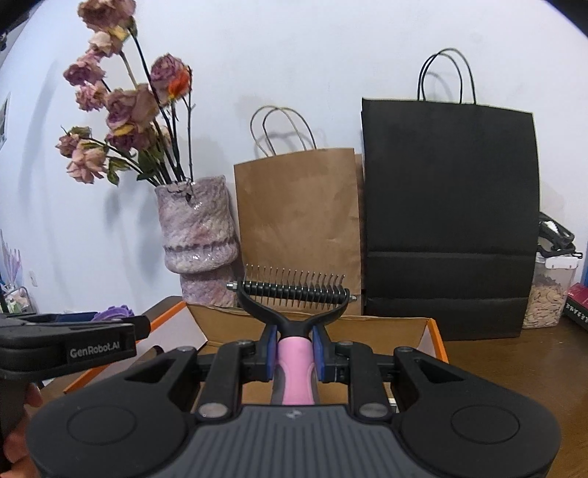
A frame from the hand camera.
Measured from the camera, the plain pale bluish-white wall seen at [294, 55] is 37.5 cm away.
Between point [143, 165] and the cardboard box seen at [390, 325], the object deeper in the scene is point [143, 165].
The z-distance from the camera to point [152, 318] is 47.6 cm.
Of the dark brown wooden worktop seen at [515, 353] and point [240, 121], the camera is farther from point [240, 121].
